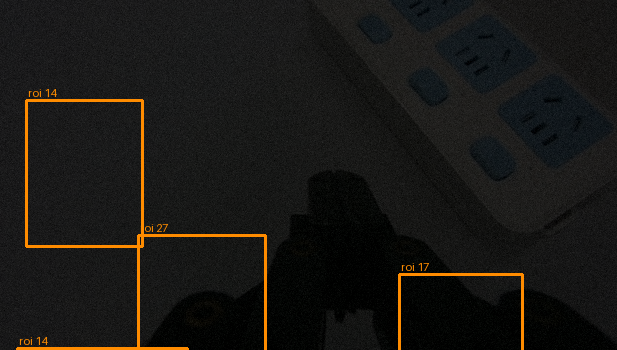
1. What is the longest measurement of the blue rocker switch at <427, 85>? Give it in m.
0.018 m end to end.
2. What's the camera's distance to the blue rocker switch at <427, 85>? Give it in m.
About 0.143 m from the camera.
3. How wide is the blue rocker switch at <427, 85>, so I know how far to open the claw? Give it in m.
I'd say 0.012 m.
